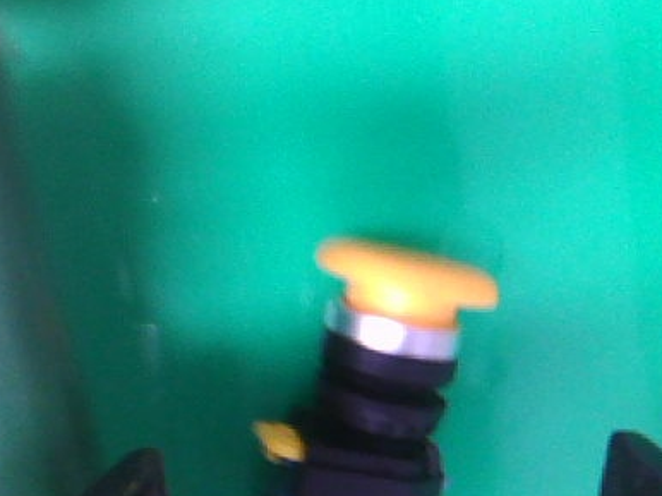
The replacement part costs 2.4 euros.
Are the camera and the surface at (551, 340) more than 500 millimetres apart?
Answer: No.
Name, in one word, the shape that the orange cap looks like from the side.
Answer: Mushroom
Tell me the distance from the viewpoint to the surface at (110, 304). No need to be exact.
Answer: 185 millimetres.
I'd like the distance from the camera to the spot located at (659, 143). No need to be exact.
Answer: 211 millimetres.
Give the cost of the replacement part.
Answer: 2.4 euros
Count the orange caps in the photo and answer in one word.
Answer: One
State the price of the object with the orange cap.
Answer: Can't tell from the photo
